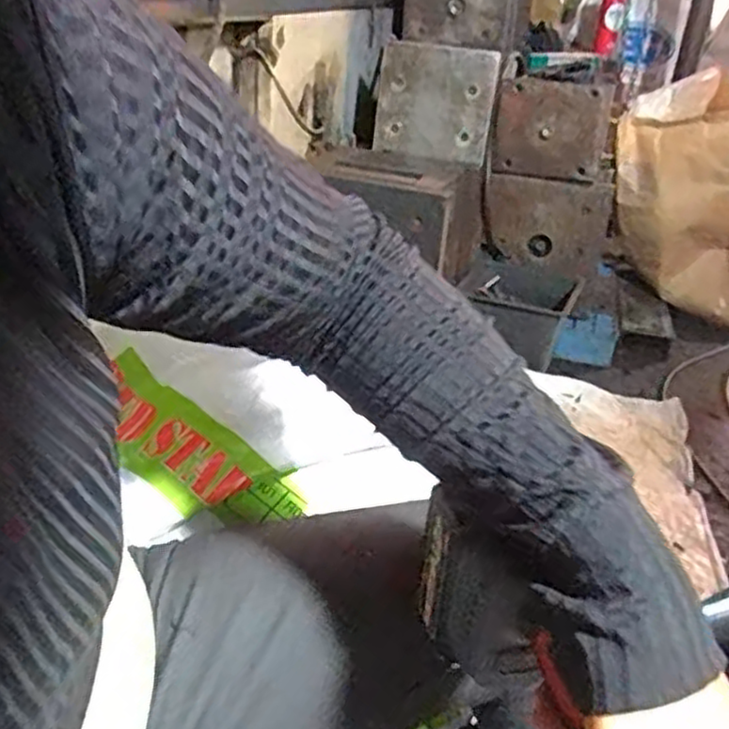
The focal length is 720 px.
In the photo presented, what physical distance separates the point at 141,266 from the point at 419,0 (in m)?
1.933

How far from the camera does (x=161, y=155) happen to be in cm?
24.6

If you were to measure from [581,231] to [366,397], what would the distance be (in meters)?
1.498

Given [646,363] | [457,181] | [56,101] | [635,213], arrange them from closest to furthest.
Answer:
[56,101] → [457,181] → [646,363] → [635,213]

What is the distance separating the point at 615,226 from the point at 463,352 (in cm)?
186.6

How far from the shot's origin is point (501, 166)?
171.4 cm

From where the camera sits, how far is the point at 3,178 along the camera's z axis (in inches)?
8.02

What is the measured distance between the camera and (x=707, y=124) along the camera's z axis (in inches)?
67.74

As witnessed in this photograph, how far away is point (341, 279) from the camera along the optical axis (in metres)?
0.364

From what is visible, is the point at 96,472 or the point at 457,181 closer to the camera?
the point at 96,472

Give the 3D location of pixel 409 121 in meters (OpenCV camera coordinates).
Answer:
(0.101, -0.544, 1.631)

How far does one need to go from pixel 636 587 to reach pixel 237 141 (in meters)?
0.240

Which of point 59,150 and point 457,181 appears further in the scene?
point 457,181

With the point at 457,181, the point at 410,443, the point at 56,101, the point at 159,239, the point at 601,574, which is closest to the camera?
the point at 56,101

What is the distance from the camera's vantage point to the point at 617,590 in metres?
0.294

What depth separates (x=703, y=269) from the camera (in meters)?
1.946

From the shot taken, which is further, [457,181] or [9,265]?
[457,181]

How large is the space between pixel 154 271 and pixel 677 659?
255 millimetres

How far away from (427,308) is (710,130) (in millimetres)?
1654

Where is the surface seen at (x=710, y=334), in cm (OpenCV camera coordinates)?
(92.8, -8.0, 195.2)

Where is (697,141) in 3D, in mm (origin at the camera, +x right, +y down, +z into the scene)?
(794, -531, 1740)

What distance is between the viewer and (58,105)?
0.207 meters

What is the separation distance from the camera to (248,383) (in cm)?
59.1
